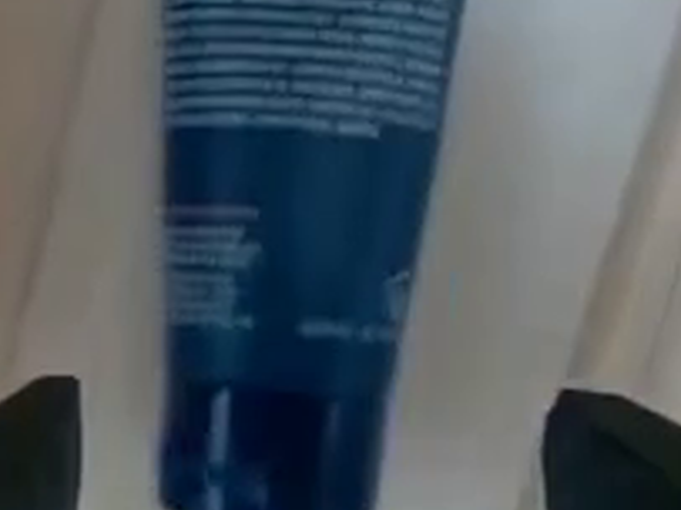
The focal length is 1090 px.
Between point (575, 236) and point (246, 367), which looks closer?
point (246, 367)

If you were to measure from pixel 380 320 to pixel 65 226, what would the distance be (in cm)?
4.9

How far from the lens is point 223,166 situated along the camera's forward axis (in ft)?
0.428

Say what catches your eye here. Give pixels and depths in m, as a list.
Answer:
- dark blue tube (290, 125): 0.131 m

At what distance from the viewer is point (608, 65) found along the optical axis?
154 millimetres

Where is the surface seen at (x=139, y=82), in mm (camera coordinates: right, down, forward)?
(-28, -24, 149)

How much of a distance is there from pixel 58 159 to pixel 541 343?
7.3 centimetres

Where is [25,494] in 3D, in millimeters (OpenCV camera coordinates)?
(-24, 19, 82)

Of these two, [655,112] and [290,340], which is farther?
[655,112]

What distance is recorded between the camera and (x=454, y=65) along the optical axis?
15.2 cm

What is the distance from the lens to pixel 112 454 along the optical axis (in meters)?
0.156

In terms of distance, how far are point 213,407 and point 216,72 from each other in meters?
0.041

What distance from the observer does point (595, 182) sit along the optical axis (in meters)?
0.156

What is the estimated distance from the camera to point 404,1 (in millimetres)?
135

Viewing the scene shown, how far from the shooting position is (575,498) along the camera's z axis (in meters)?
0.101

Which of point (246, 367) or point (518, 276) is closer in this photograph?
point (246, 367)

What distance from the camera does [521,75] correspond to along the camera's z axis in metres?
0.153
